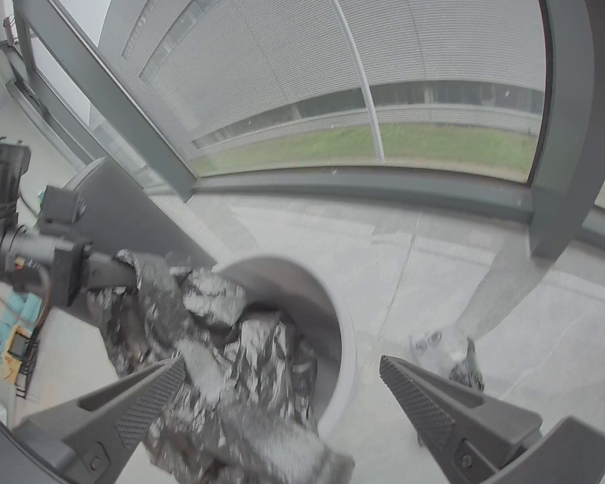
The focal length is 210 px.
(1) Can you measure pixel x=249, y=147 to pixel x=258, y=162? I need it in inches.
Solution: 2.9 inches.
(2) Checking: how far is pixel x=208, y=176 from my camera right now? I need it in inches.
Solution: 42.1 inches.
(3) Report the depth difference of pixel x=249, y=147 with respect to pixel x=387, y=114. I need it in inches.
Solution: 12.2 inches.
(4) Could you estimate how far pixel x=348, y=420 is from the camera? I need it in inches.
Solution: 11.0 inches.
